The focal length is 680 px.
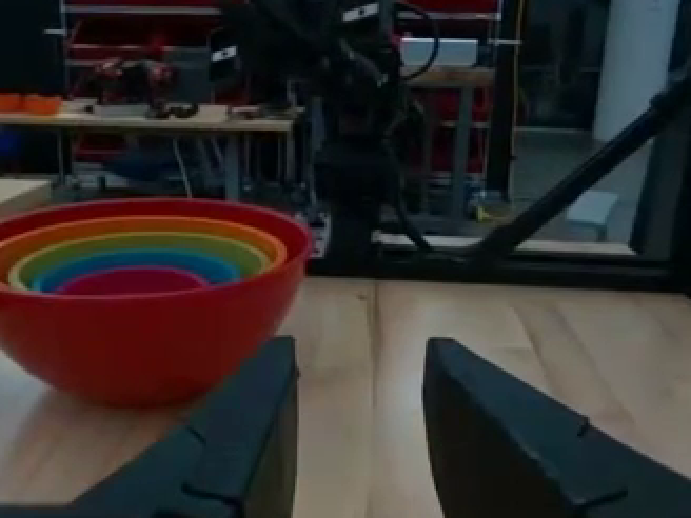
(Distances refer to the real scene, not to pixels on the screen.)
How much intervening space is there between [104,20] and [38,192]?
112.85 inches

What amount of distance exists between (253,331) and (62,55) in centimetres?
355.8

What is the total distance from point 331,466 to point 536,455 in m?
0.377

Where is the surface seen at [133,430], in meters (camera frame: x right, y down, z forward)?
(-0.143, 0.115, 0.453)

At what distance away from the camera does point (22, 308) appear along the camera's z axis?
40.2 centimetres

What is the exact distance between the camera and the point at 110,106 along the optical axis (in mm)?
2760

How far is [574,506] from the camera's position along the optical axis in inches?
2.44

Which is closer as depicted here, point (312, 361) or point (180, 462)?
point (180, 462)

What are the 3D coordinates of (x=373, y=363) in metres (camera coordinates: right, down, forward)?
(0.023, 0.086, 0.565)

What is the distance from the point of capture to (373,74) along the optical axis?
2.038 feet

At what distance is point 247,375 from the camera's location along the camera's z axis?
89 mm

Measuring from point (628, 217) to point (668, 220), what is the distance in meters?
0.971

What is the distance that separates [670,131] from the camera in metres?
0.754

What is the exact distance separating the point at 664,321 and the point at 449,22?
2978 millimetres

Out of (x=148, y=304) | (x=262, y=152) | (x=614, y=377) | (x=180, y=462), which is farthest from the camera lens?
(x=262, y=152)

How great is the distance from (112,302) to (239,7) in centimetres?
27.0

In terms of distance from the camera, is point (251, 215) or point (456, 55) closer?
point (251, 215)

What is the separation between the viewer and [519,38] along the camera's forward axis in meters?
3.696

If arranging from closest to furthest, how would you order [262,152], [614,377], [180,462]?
[180,462], [614,377], [262,152]

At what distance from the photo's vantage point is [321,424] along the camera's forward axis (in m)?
0.474

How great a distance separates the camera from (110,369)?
1.396 ft

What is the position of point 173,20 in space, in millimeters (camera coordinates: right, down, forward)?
(-886, -1231, 3451)
